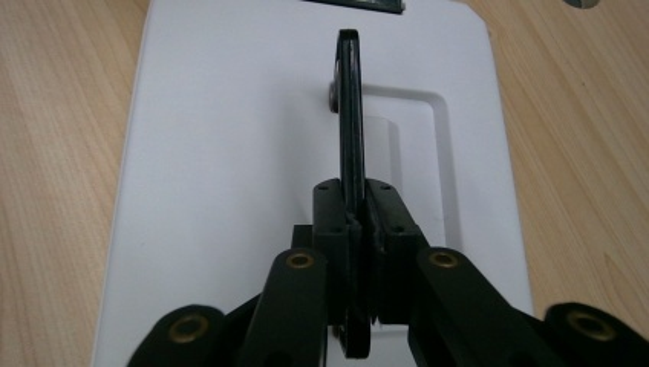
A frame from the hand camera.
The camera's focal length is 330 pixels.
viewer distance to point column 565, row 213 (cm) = 21
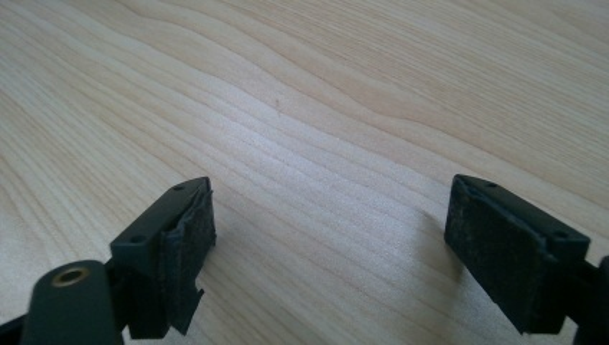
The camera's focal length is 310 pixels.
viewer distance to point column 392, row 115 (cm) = 13
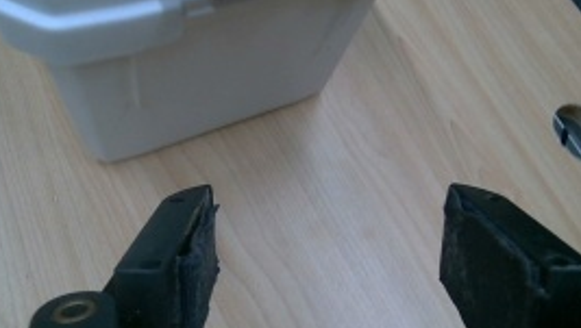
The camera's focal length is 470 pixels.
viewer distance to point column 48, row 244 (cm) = 25
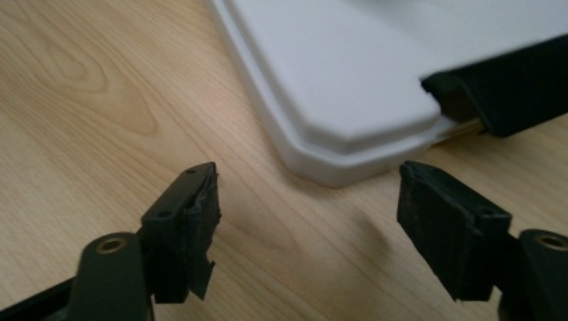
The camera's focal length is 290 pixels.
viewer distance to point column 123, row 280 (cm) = 5
